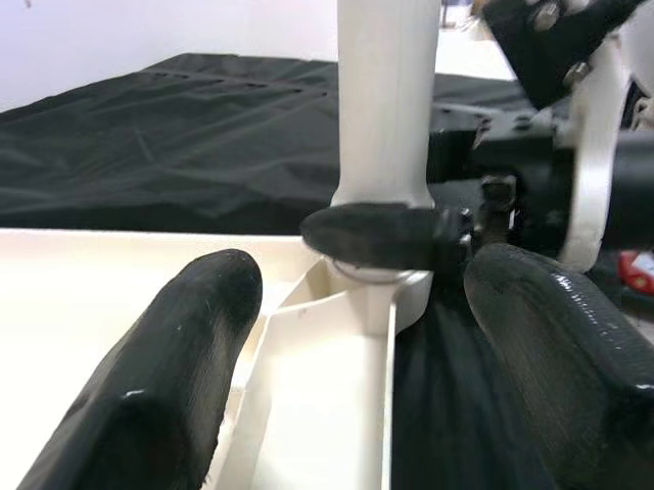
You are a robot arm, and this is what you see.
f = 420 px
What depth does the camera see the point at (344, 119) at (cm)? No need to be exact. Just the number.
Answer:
18
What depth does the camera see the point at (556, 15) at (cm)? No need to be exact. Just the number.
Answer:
13
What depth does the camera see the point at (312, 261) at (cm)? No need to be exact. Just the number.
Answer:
23
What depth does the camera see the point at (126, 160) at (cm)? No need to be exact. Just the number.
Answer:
36
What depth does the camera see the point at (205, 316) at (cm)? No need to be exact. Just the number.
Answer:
7
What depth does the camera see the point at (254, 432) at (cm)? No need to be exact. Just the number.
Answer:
16
